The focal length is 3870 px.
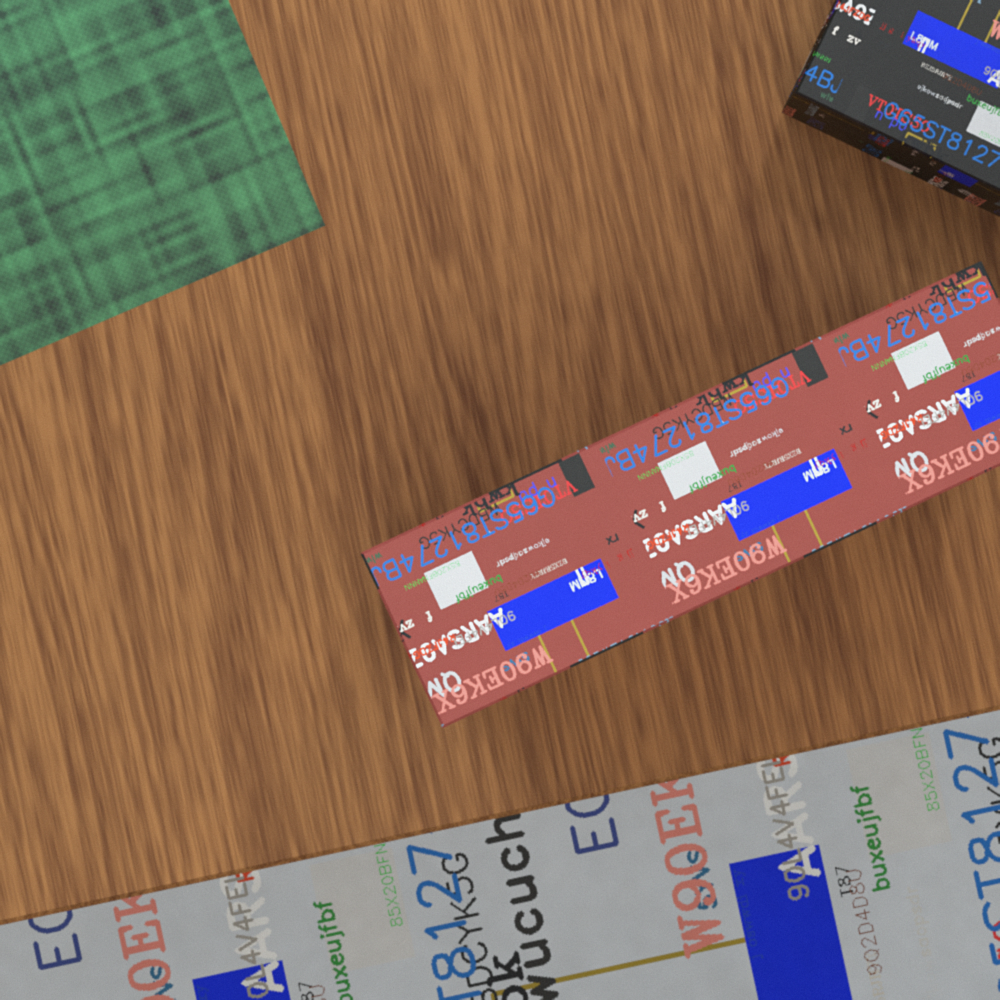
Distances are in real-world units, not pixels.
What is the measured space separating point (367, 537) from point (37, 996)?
0.827 m

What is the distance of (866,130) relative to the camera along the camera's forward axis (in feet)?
4.420

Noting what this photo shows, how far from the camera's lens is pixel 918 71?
1.339 metres

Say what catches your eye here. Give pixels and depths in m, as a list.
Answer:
- box [699, 498]: 1.142 m

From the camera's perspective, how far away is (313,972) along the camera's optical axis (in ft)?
7.083

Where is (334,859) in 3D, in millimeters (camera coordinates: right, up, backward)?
(-92, -200, -2159)

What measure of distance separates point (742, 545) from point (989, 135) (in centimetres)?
26.0

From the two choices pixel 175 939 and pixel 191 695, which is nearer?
pixel 191 695

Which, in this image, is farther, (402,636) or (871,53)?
(871,53)

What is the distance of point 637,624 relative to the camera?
3.746 ft

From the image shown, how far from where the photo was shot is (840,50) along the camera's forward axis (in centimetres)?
133.9

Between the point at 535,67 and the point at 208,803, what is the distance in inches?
11.49

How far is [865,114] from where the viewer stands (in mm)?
1339

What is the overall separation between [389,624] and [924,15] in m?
0.290

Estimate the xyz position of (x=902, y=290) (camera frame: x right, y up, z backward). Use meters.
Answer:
(0.146, 0.076, -1.404)

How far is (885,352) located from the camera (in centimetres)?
114.2

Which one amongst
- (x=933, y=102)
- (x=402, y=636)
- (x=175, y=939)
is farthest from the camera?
(x=175, y=939)

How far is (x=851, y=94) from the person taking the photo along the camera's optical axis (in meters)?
1.339
